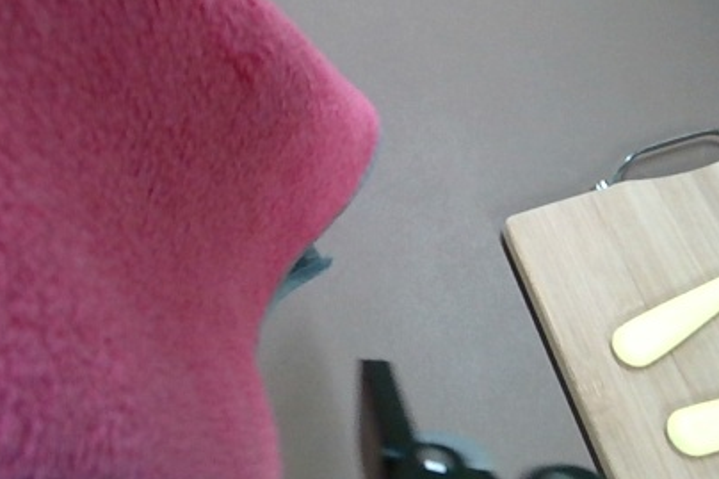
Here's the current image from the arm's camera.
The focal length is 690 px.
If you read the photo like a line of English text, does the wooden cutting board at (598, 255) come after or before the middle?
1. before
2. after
2
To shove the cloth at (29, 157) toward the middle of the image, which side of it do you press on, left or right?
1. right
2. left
2
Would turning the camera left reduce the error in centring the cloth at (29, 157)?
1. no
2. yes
2
